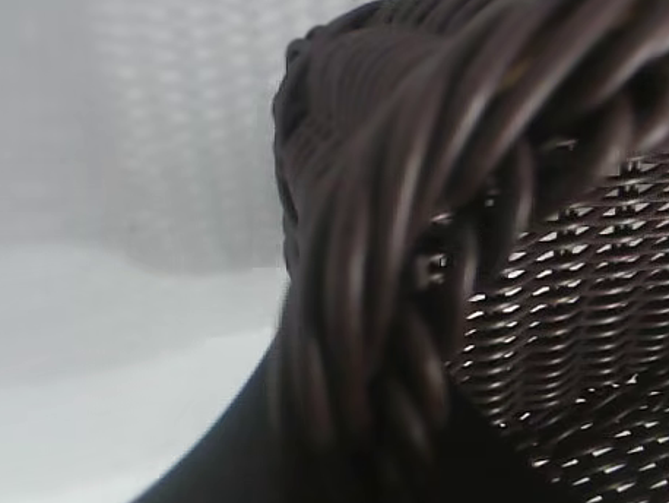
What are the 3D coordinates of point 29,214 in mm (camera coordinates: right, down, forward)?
(-85, -11, 215)

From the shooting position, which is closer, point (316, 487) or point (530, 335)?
point (316, 487)

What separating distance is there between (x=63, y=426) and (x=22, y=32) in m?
0.129

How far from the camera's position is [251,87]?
0.727 feet

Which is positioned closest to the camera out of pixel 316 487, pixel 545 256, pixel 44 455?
pixel 316 487

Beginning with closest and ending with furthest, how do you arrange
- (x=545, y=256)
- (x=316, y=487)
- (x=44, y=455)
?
(x=316, y=487) < (x=545, y=256) < (x=44, y=455)

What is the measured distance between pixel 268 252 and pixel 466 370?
0.256ft

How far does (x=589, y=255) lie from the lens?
0.641ft

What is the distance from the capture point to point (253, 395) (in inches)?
3.74

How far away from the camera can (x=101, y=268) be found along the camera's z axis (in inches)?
9.03

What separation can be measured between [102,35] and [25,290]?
79 mm

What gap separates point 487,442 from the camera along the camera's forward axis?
84mm

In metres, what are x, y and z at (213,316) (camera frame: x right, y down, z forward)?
(-0.040, 0.021, 0.253)

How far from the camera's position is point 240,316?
0.843 ft

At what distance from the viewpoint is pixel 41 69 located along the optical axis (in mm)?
198

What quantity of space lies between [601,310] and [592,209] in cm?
3.1

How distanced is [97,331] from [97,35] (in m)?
0.091

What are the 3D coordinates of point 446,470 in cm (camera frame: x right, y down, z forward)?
(1.2, 2.2, 7.9)

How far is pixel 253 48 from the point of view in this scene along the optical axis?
0.710 feet

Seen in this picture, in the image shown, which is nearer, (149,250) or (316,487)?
(316,487)

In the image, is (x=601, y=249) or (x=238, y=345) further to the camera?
(x=238, y=345)

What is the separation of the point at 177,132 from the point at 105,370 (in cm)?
8.2

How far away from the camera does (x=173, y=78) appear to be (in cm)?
21.1
